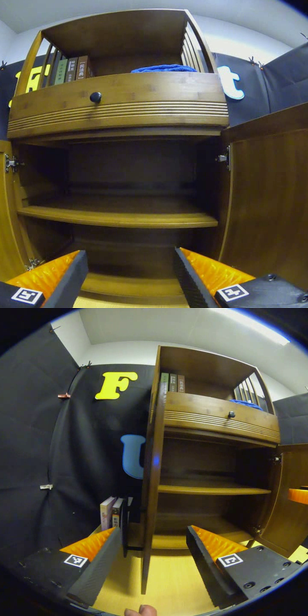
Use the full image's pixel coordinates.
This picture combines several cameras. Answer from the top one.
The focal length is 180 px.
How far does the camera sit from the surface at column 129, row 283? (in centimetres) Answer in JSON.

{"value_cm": 40.5}

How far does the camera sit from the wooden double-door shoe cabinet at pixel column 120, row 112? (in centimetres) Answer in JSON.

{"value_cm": 34.7}

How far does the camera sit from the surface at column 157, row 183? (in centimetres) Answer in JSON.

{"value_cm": 69.9}

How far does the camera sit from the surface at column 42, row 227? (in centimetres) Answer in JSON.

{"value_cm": 44.4}

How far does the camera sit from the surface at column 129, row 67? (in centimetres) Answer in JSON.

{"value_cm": 76.3}

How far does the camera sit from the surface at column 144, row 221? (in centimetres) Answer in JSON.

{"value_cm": 35.2}

